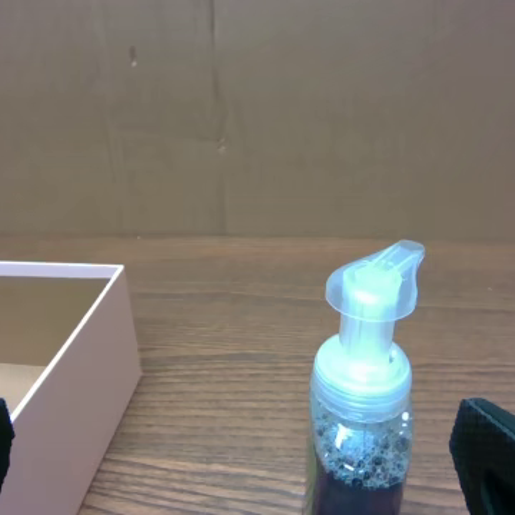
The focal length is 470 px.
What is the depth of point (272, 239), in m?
0.63
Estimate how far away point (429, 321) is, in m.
0.44
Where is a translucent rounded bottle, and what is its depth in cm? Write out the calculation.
Pixel: (361, 438)
Endpoints: (313, 374), (411, 380)
Apparent span = √((411 - 313)² + (380 - 374)²) = 98 px
Actual span ≈ 4.1 cm
Distance from the camera = focal length × actual span / apparent span = 470 × 4.1 / 98 = 19.7 cm
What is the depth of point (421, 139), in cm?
55.3
